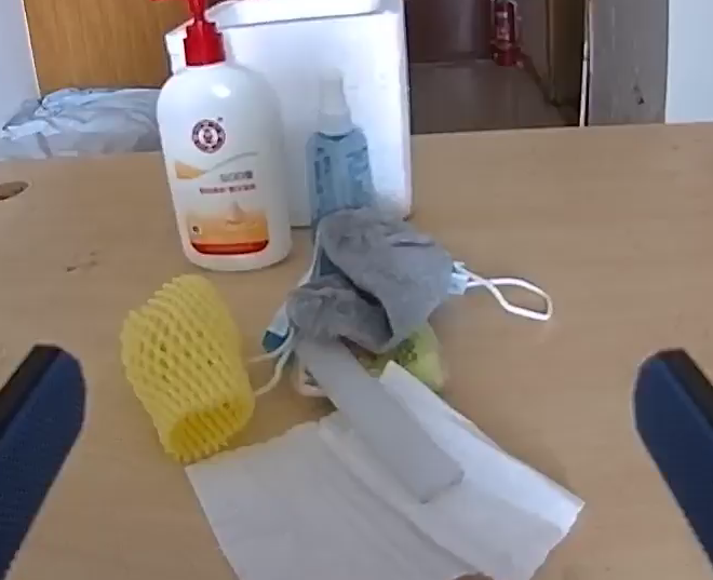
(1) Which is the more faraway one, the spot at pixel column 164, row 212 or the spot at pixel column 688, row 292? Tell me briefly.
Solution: The spot at pixel column 164, row 212, by depth.
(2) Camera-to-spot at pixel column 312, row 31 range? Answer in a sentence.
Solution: It's 17.1 inches away.
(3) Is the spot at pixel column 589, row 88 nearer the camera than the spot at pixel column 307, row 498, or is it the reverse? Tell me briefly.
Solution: The spot at pixel column 307, row 498, it seems.
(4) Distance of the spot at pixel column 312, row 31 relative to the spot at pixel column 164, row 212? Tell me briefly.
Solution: Approximately 8.8 inches.
